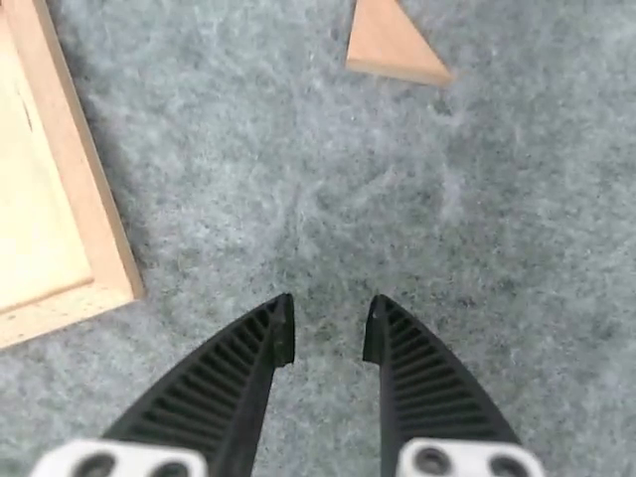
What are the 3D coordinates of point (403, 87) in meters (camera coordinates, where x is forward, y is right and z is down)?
(0.152, 0.030, -0.049)

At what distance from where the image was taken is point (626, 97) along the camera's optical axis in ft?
0.50

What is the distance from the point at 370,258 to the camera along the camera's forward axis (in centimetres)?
14.9

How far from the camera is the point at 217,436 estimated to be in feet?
0.27

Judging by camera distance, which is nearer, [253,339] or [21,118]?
[253,339]

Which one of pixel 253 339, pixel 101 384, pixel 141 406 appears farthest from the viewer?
pixel 101 384

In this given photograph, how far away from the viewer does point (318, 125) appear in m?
0.15

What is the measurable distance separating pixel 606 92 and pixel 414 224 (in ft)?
0.26

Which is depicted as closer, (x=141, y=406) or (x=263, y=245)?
(x=141, y=406)

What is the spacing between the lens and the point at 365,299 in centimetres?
14.8

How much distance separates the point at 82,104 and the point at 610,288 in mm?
185

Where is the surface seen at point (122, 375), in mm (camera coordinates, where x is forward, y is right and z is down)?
(146, -61, 46)

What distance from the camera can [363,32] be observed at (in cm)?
14.6

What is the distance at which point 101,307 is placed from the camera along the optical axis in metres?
0.14

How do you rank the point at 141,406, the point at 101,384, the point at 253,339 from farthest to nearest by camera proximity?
the point at 101,384, the point at 253,339, the point at 141,406

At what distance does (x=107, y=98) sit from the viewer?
149 mm

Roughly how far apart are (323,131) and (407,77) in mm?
33

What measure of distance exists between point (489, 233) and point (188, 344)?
10.6cm

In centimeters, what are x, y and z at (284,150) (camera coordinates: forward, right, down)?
(15.0, -1.0, -2.8)

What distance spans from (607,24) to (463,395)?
141 mm

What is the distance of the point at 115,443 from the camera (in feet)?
0.25

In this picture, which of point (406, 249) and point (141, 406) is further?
point (406, 249)

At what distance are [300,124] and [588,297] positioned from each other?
0.367 feet
